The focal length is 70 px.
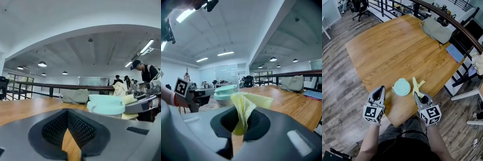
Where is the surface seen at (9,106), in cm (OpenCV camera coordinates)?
(-54.9, 23.1, 34.7)

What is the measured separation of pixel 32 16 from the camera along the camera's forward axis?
1.646m

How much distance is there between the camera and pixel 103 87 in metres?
0.994

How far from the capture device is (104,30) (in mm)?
1194

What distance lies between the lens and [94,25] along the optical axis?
111.9cm

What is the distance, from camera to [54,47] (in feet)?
13.128

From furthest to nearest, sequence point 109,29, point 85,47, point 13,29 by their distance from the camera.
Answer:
point 85,47 > point 13,29 > point 109,29

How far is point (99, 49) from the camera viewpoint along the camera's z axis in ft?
13.446

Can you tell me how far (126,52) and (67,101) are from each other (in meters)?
5.084

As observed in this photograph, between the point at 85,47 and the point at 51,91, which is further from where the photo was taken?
the point at 85,47

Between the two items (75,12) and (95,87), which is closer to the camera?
(95,87)

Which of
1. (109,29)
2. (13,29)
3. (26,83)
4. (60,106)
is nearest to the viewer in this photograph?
(60,106)

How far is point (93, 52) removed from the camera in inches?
175.65

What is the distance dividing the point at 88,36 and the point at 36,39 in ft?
8.509

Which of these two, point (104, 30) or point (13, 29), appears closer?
point (104, 30)

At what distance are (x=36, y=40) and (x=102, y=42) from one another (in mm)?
3371

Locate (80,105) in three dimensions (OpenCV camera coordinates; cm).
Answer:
(0.5, 29.1, 78.2)

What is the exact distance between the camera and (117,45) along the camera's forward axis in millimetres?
3493

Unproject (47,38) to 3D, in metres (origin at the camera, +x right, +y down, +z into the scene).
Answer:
(-0.814, -1.103, 1.403)

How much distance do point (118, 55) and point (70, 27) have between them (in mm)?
4418

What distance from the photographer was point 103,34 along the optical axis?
9.324 feet

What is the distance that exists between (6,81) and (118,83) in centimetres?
305.9

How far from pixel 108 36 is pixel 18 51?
417.8 centimetres
